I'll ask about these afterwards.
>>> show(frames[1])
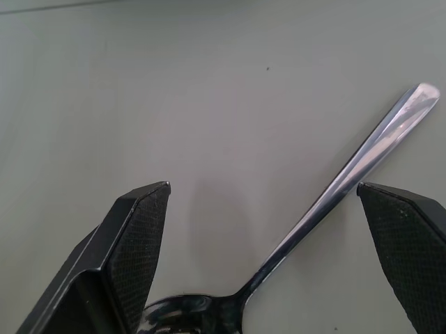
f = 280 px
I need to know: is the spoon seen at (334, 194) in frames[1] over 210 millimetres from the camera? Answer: No.
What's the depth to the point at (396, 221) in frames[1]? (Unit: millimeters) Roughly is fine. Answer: 79 millimetres.
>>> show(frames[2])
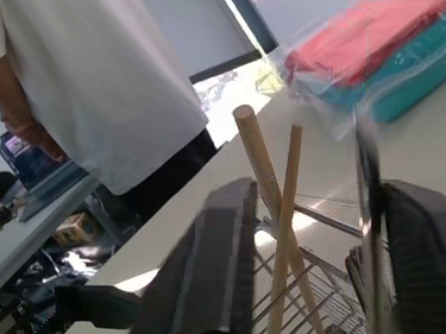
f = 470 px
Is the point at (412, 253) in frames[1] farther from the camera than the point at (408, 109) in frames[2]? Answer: No.
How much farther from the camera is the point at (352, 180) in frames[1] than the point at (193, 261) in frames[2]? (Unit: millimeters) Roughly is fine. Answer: 42 millimetres.
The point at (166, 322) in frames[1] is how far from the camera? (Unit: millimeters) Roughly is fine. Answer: 104 millimetres.
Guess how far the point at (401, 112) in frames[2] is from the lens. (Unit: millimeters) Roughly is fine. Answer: 568 millimetres.
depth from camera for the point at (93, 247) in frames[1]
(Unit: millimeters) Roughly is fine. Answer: 61 millimetres.
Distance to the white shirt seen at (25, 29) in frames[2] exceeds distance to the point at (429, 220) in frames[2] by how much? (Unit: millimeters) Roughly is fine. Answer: 868 millimetres.
